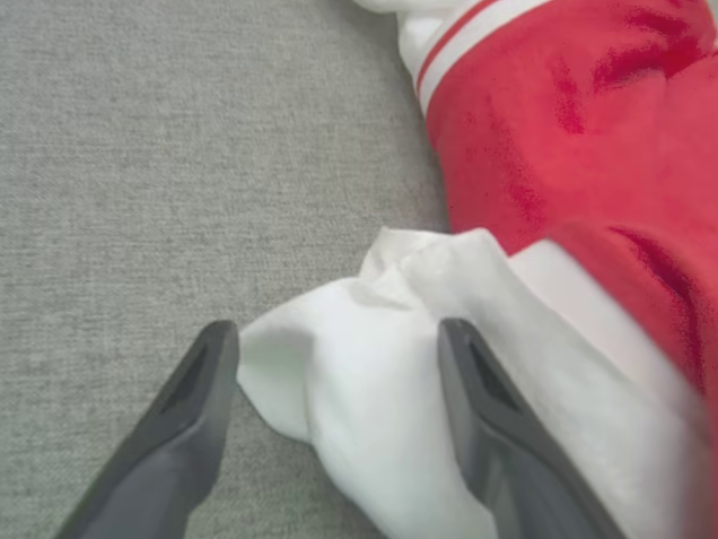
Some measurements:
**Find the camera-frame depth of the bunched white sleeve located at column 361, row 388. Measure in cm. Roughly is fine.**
10 centimeters

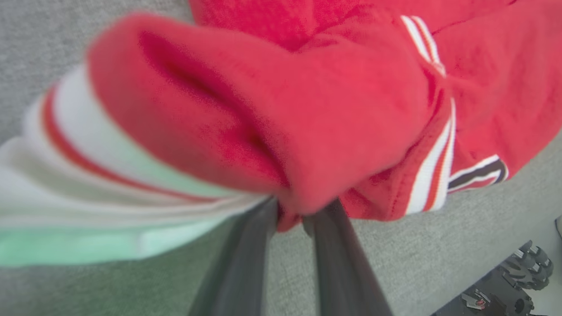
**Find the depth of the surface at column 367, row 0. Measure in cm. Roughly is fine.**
11 centimeters

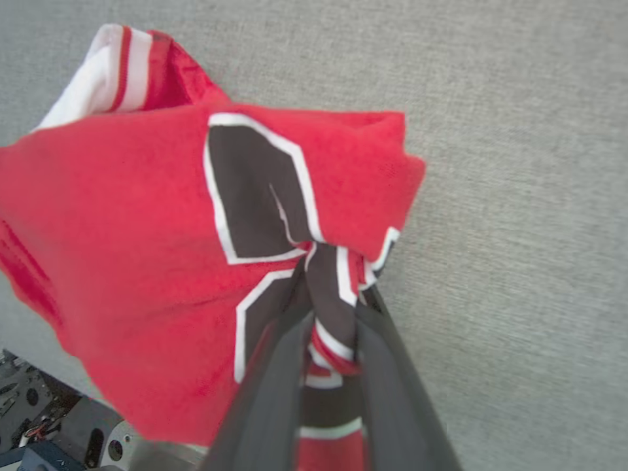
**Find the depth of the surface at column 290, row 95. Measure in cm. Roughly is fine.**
15 centimeters

